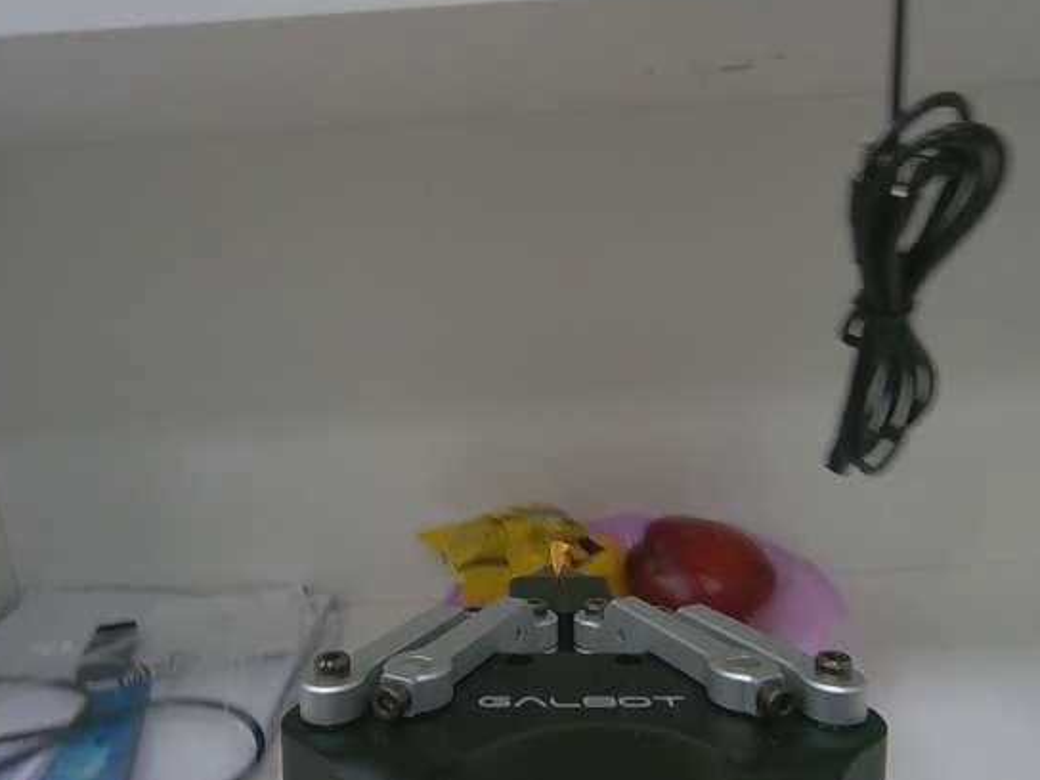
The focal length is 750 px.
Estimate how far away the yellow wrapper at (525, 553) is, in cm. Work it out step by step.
Real span ≈ 10.2 cm
Edges: (442, 561), (619, 545)
Span in pixels = √((619 − 442)² + (561 − 545)²) = 178 px
Depth = focal length × real span / span in pixels = 750 × 10.2 / 178 = 43.0 cm
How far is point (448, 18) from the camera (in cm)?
24.8
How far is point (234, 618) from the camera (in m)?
0.490
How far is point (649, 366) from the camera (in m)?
0.503
